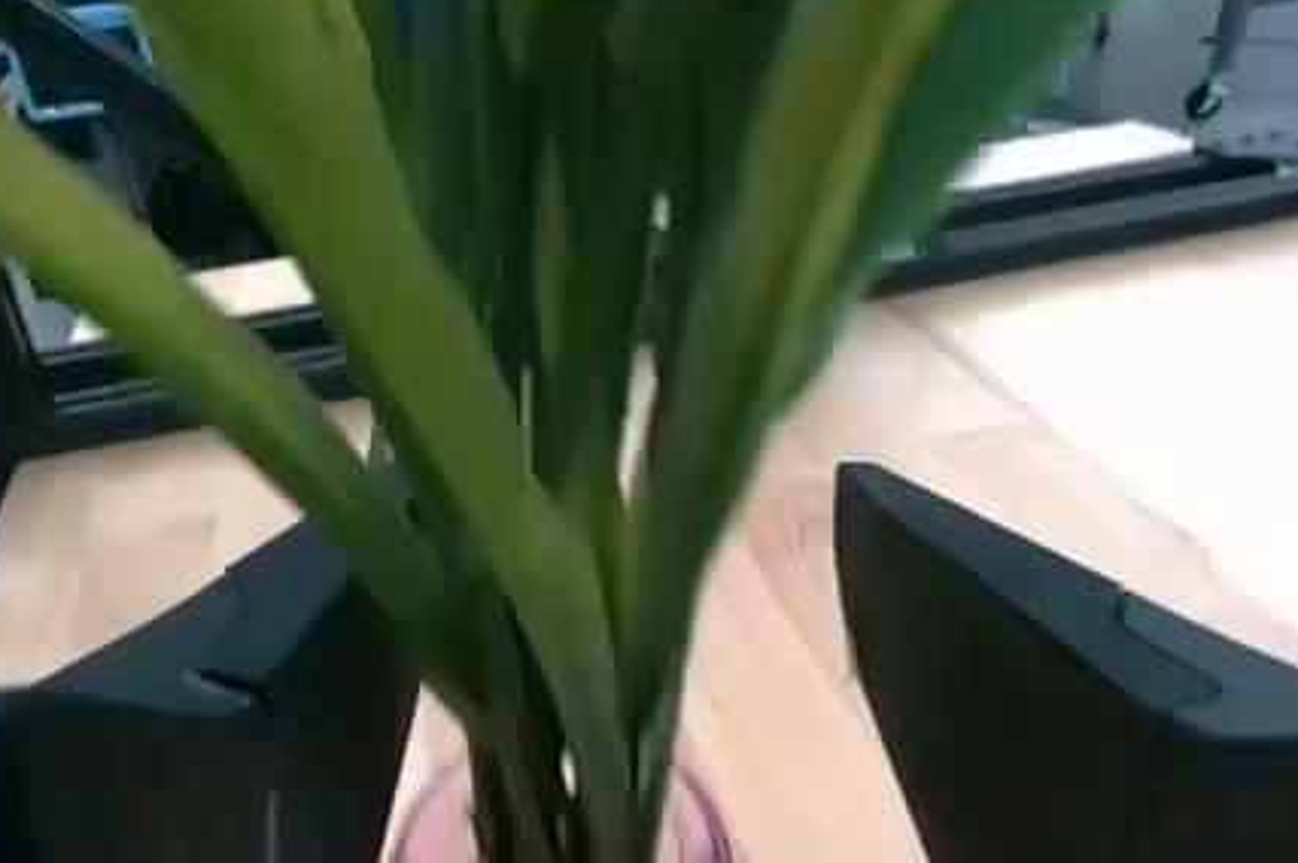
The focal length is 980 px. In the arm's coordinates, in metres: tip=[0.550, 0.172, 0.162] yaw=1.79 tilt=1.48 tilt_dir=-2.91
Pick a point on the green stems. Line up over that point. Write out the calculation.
Green stems: at (573, 381)
Where the gripper would land: below the picture
Gap right in the picture ~ -0.004 m
Gap up in the picture ~ -0.032 m (measured in the arm's xy plane; from this camera angle, the point appears above the landing spot)
Picture right, in the arm's axes = (cos(yaw), sin(yaw)) = (cos(1.79), sin(1.79)) = (-0.217, 0.976)
Picture up, in the arm's axes = (-sin(yaw), cos(yaw)) = (-0.976, -0.217)
Move = gap right * picture right + gap up * picture up = -0.004 * (-0.217, 0.976) + (-0.032) * (-0.976, -0.217) = (0.032, 0.003) m
New position = tip + move = (0.550, 0.172) + (0.032, 0.003) = (0.582, 0.175) m
Distance to move = sqrt(0.032**2 + 0.003**2) = 0.032 m
Already lined up (within 0.02 m)? 0.032 >= 0.02, so no
